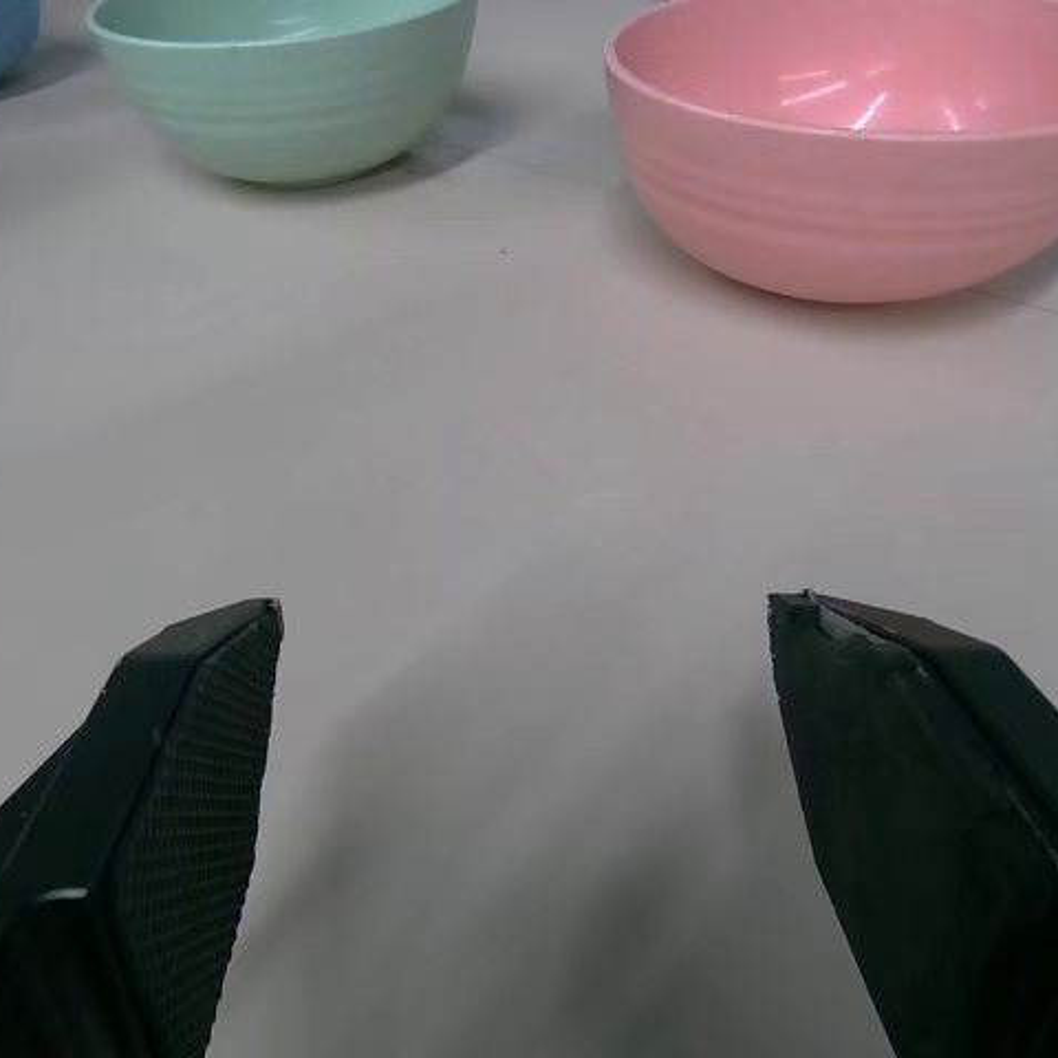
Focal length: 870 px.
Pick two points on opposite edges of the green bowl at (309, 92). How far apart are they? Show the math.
True size ≈ 10.6 cm
Opposite edges: (126, 92), (452, 92)
Size in the image = 452 - 126 = 326 px
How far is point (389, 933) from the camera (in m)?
0.117
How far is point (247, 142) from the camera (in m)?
0.270
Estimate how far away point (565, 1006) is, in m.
0.110
